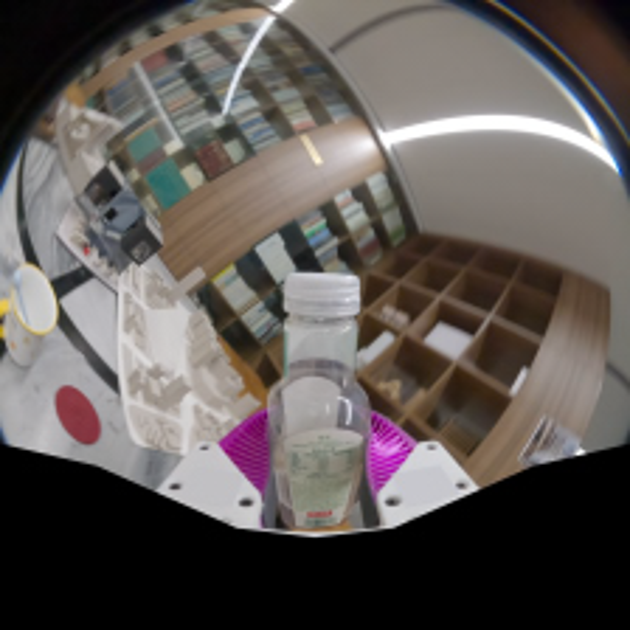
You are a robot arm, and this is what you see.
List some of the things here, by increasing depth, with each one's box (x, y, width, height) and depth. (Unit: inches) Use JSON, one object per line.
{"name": "white plastic tray", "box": [118, 264, 141, 192], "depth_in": 19.1}
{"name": "teal book", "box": [146, 158, 45, 50], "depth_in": 63.3}
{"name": "bookshelf", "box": [197, 200, 171, 185], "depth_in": 91.2}

